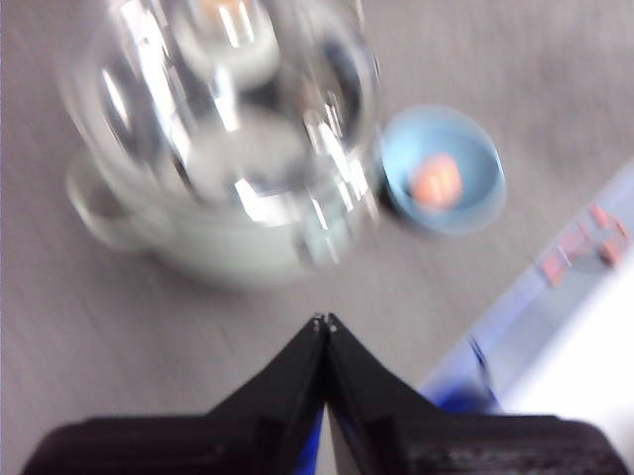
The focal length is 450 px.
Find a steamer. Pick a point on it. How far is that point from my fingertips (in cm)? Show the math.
Where the fingertips would meet: pixel (324, 328), depth ≈ 13.3 cm
Steamer: pixel (229, 238), depth ≈ 34.0 cm
Forward = object depth − fingertip depth = 34.0 − 13.3 = 20.7 cm
Right of the fingertips ≈ -7.2 cm
Down from the fingertips ≈ -2.6 cm
Distance = √(forward² + right² + down²) = √(20.7² + (-7.2)² + (-2.6)²) = 22.1 cm
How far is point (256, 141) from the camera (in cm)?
47.0
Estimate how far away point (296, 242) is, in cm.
36.6
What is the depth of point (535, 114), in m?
0.550
